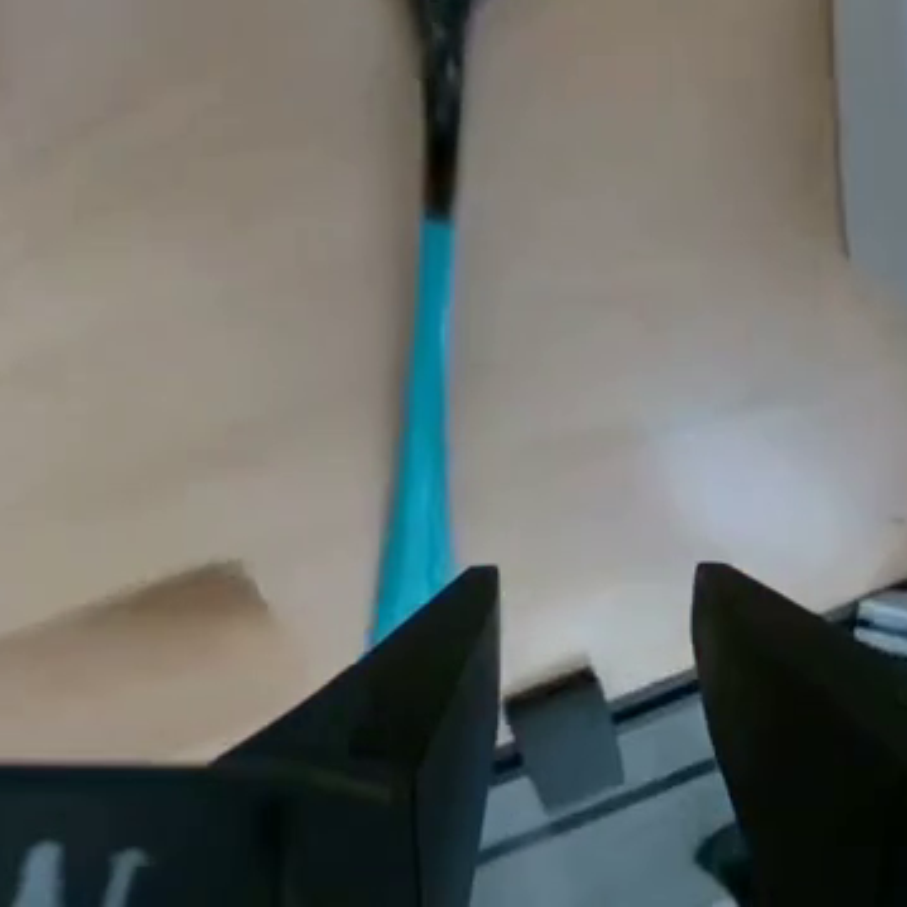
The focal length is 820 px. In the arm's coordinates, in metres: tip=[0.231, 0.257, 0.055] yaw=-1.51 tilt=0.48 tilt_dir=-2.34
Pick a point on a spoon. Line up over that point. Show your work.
Spoon: at (418, 400)
Where the gripper would land: (472, 372)
Offset right in the picture ~ -0.010 m
Offset up in the picture ~ -0.003 m
Picture right, in the arm's axes = (cos(yaw), sin(yaw)) = (cos(-1.51), sin(-1.51)) = (0.061, -0.998)
Picture up, in the arm's axes = (-sin(yaw), cos(yaw)) = (0.998, 0.061)
Move = offset right * picture right + offset up * picture up = -0.010 * (0.061, -0.998) + (-0.003) * (0.998, 0.061) = (-0.004, 0.010) m
Goal = tip + move = (0.231, 0.257) + (-0.004, 0.010) = (0.227, 0.267) m
Length of the move = sqrt((-0.004)**2 + 0.010**2) = 0.011 m
Lined up already (within 0.02 m)? 0.011 < 0.02, so yes
